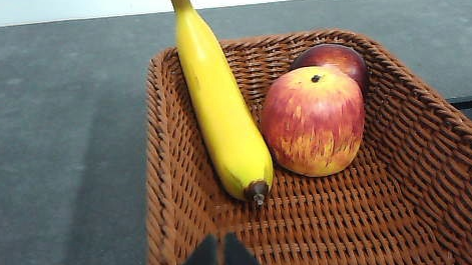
Q: For someone opposite the camera, to bring the red-yellow apple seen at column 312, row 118 closer to the yellow banana, should I say move it to your left or right?
A: right
Q: Rotate this picture by 180°. Which side is the red-yellow apple on relative to the yellow banana, right or left?
A: left
